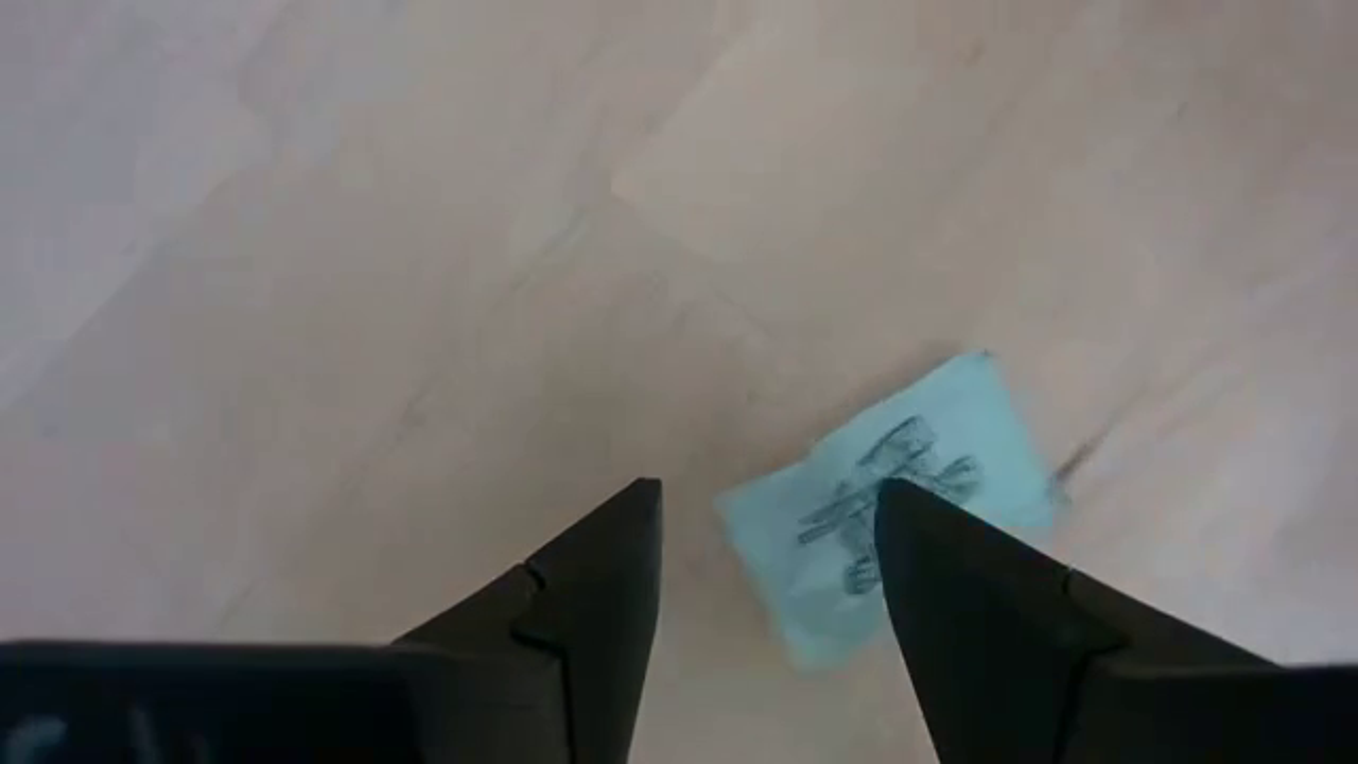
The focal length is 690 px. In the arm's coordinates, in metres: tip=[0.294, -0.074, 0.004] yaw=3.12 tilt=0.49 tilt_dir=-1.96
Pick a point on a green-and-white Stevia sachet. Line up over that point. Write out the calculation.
Green-and-white Stevia sachet: at (849, 472)
Going straight down, the gripper lands at: (715, 500)
Offset right in the image ≈ 0.028 m
Offset up in the image ≈ 0.006 m
Image right, in the arm's axes = (cos(yaw), sin(yaw)) = (cos(3.12), sin(3.12)) = (-1.000, 0.022)
Image up, in the arm's axes = (-sin(yaw), cos(yaw)) = (-0.022, -1.000)
Move = offset right × image right + offset up × image up = 0.028 × (-1.000, 0.022) + 0.006 × (-0.022, -1.000) = (-0.028, -0.005) m
Goal = tip + move = (0.294, -0.074) + (-0.028, -0.005) = (0.266, -0.079) m
Length of the move = √((-0.028)² + (-0.005)²) = 0.028 m
Lined up to begin with (within 0.02 m)? 0.028 ≥ 0.02, so no
